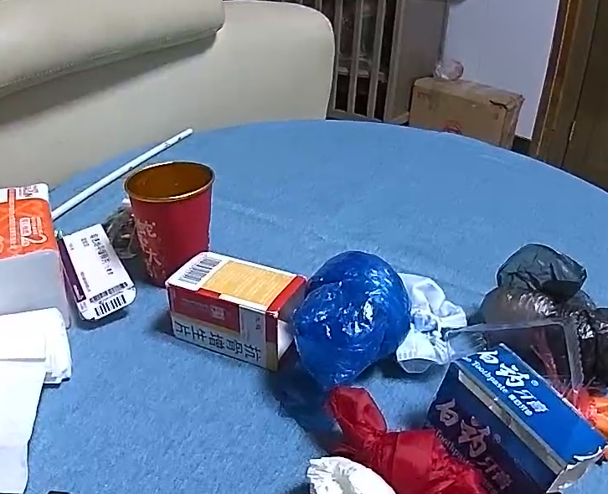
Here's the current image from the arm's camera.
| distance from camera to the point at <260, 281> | 336 millimetres. |
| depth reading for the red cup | 367 millimetres. |
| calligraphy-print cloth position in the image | Calligraphy-print cloth not found. |
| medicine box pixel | <233, 307> |
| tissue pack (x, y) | <2, 253> |
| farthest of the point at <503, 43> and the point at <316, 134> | The point at <503, 43>. |
